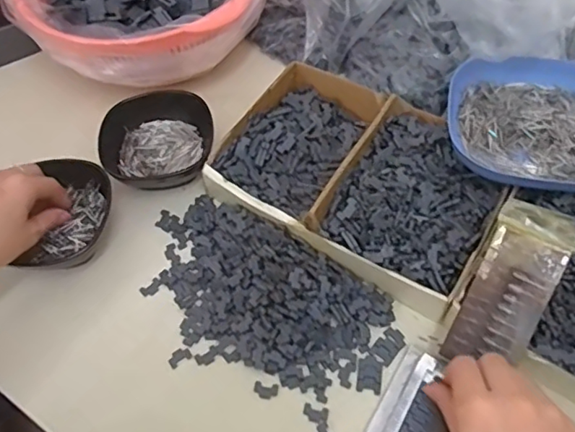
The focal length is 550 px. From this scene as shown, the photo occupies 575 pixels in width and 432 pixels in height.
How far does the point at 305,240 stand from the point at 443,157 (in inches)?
5.84

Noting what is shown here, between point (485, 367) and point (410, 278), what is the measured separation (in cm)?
9.2

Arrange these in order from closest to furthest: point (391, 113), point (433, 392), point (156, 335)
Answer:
point (433, 392)
point (156, 335)
point (391, 113)

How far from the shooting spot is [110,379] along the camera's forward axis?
43.8cm

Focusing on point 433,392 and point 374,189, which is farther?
point 374,189

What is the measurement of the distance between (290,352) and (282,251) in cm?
8.2

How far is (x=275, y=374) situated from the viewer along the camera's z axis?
0.43 meters

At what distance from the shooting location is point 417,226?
0.46 m

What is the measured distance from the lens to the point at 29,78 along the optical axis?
2.070 ft

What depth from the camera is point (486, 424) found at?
0.33 meters

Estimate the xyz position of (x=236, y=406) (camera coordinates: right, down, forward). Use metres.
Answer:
(-0.039, 0.142, 0.427)

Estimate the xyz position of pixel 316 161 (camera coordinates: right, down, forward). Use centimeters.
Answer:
(2.7, -5.1, 51.1)

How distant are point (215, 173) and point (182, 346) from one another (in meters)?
0.15

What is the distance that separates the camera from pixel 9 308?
1.545 ft

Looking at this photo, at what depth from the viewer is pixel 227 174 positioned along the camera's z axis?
1.631ft

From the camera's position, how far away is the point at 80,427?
418 mm

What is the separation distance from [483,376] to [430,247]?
0.386ft

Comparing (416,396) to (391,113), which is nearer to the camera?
(416,396)

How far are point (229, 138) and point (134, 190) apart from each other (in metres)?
0.10

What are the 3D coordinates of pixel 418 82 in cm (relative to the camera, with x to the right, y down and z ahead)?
(12.5, -12.9, 52.5)

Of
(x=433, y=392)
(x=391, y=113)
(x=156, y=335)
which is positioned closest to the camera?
(x=433, y=392)

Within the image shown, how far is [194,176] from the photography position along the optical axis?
530 mm

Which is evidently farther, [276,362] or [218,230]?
[218,230]
